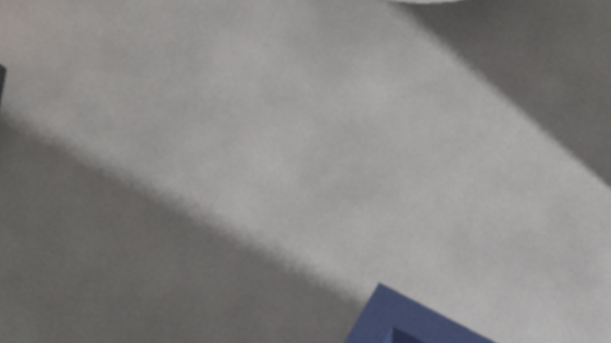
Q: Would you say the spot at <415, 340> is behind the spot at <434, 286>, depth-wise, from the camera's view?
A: No.
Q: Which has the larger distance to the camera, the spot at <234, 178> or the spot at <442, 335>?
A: The spot at <234, 178>.
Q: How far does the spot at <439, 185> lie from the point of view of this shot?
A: 70.4 centimeters.
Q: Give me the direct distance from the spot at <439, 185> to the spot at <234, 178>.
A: 8.7 centimeters.
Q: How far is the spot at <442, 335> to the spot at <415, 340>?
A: 1.0 centimeters.
